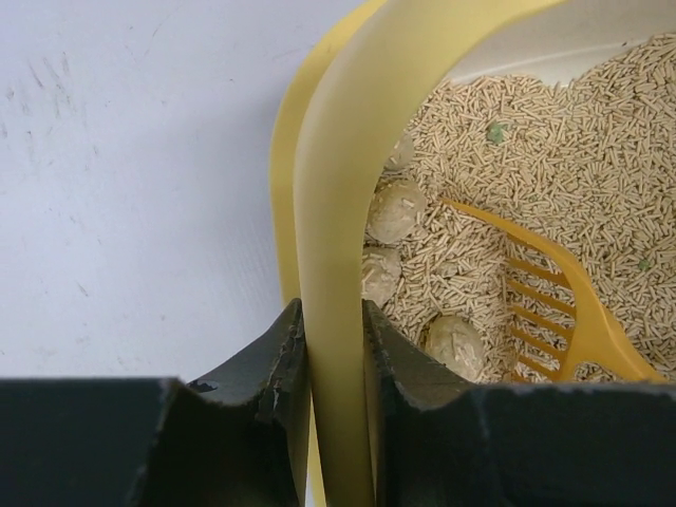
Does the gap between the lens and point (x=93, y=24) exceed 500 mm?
no

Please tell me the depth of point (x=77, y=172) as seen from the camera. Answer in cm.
24.2 cm

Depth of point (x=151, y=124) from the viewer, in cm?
23.3 cm

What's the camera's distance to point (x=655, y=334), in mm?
209 mm

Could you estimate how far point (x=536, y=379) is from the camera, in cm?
21.2 cm

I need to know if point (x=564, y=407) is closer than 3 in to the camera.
yes

